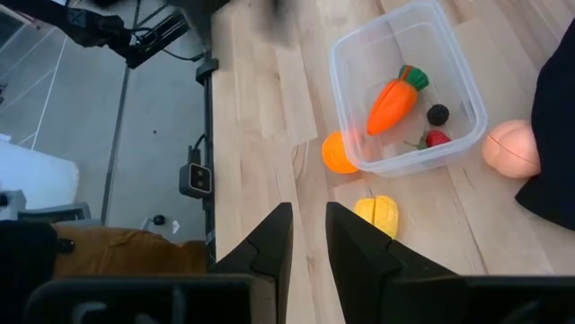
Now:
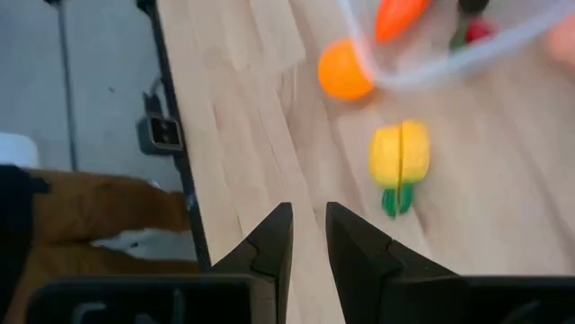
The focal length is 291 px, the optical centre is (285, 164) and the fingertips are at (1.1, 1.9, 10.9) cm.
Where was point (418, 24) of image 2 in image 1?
[399, 125]
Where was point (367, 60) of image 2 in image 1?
[353, 150]
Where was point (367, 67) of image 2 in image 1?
[352, 154]
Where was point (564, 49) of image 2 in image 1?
[493, 158]
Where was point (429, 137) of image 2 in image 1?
[397, 209]
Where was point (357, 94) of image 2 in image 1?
[348, 171]
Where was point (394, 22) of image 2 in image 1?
[382, 121]
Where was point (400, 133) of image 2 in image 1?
[374, 204]
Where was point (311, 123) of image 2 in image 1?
[314, 188]
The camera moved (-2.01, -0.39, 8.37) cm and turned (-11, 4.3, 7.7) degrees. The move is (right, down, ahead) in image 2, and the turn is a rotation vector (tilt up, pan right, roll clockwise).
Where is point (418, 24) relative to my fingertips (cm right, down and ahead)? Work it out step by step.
Match in image 1: (399, 125)
Lens distortion: small
Corrected for the turn = (399, 125) rotated by (11, -4.3, -7.7) degrees = (369, 54)
Parallax in x = 369 - 418 = -49 px
Pixels from centre = 369 - 285 = 84 px
Depth = (focal length · move right - pixels from centre · move ahead) / parallax = (291 · (-2.01) - 84 · 8.37) / (-49) = (-584.91 - 703.08) / (-49) = -1287.99 / (-49) = 26.3 cm
Right of the camera ≈ 12.1 cm
Down from the camera ≈ -12.8 cm
Offset = (right, down, depth) - fingertips = (12.1, -12.8, 26.3) - (1.1, 1.9, 10.9) = (11.0, -14.7, 15.4) cm
Between the fingers? no
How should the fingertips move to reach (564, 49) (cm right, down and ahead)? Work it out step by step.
Match in image 1: (493, 158)
Lens distortion: small
Corrected for the turn = (493, 158) rotated by (11, -4.3, -7.7) degrees = (461, 77)
Parallax in x = 461 - 564 = -103 px
Pixels from centre = 461 - 285 = 176 px
Depth = (focal length · move right - pixels from centre · move ahead) / parallax = (291 · (-2.01) - 176 · 8.37) / (-103) = (-584.91 - 1473.12) / (-103) = -2058.03 / (-103) = 20.0 cm
Right of the camera ≈ 19.4 cm
Down from the camera ≈ -8.0 cm
Offset = (right, down, depth) - fingertips = (19.4, -8.0, 20.0) - (1.1, 1.9, 10.9) = (18.3, -9.9, 9.1) cm
Between the fingers? no
